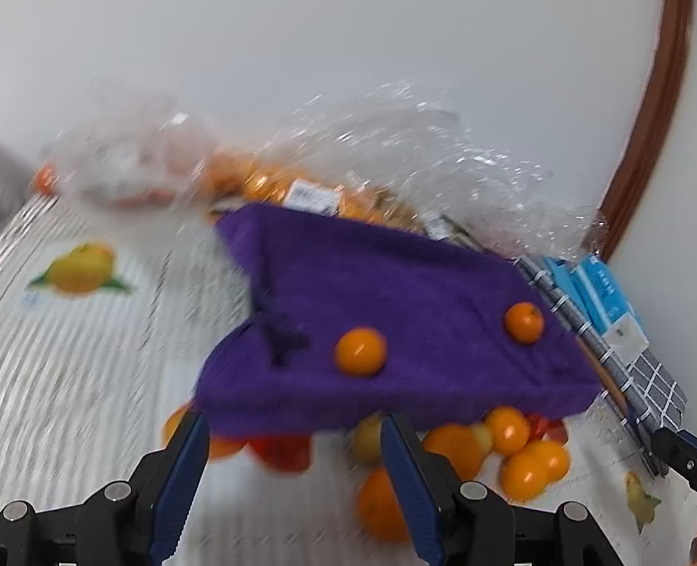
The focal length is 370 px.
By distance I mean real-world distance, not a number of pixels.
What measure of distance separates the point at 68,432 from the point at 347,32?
1.652 ft

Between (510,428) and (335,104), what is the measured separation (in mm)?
416

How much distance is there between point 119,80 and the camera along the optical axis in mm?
352

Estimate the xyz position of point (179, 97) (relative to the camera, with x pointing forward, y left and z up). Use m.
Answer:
(0.390, 0.203, 0.245)

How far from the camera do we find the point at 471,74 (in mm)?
463

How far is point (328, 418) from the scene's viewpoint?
19.0cm

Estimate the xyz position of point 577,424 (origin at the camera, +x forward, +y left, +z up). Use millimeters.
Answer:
(287, -228, -126)

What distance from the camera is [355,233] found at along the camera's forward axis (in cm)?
36.2

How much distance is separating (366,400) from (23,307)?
23.9cm

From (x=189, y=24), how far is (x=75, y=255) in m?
0.321

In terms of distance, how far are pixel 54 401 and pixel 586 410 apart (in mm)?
434

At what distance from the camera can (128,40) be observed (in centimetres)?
32.6

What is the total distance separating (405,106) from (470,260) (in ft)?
0.761

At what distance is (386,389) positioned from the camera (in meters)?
0.194

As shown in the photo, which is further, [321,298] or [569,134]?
[569,134]

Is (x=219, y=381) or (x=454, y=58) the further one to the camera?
(x=454, y=58)

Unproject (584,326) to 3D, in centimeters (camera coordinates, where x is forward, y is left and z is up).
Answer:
(36.2, -27.6, -4.0)

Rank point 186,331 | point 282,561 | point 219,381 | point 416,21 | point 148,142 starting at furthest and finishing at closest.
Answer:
point 416,21, point 148,142, point 186,331, point 219,381, point 282,561

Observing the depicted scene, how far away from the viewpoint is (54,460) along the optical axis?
4.76 inches

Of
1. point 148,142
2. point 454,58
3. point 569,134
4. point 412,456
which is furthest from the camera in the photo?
point 569,134

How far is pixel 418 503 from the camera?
0.076 metres

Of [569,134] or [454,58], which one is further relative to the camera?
[569,134]

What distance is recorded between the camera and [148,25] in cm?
32.3
